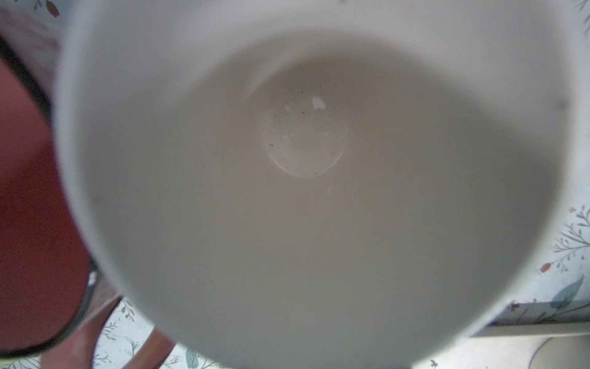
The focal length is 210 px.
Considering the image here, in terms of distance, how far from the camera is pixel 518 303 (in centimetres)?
16.9

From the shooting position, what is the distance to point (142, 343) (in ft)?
0.689

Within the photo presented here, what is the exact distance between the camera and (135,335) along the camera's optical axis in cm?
20.9

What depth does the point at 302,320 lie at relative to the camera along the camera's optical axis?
0.055 metres

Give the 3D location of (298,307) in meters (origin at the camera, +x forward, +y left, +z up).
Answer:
(0.057, -0.001, -0.031)

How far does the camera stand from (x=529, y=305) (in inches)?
6.64

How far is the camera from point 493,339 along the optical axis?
0.573 ft

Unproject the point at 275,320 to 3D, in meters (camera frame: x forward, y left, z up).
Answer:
(0.052, 0.005, -0.032)

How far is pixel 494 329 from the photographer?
169 millimetres

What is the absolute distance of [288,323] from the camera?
0.053m

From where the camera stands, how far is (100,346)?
8.48 inches
